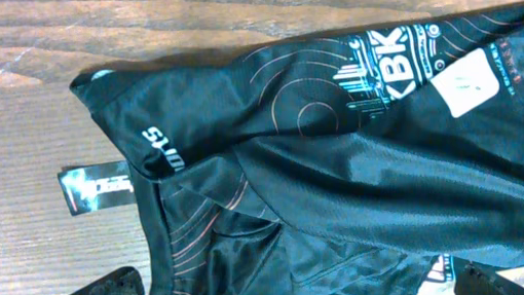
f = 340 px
The actual length of the small black tag at (99,188) is close to 0.045 metres.
A gripper closing on the small black tag at (99,188) needs an opening of about 0.031 metres.
The distance from the camera to the small black tag at (99,188) is 0.219 metres.
